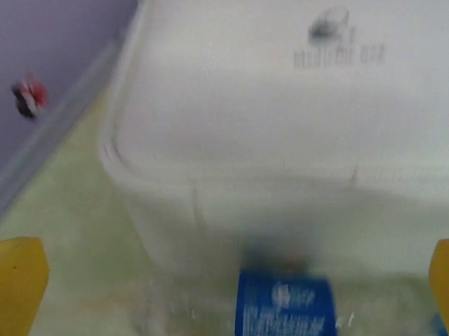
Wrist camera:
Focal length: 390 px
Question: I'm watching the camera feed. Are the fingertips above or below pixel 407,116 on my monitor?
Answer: The fingertips appear below pixel 407,116 in the frame.

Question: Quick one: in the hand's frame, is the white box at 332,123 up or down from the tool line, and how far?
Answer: It's 0.022 m down in the gripper's frame.

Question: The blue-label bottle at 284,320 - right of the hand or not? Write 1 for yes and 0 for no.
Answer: 1

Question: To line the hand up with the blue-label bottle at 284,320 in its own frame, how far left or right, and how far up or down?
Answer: Shift 0.019 m right and 0.077 m down.

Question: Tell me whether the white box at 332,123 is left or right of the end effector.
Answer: Right!

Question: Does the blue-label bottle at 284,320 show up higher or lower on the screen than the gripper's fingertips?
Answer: The blue-label bottle at 284,320 is lower in the picture.

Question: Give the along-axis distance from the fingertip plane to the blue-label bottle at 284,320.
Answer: Roughly 0.027 m ahead of the tips.

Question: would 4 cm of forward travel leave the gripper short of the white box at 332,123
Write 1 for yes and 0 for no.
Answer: 1

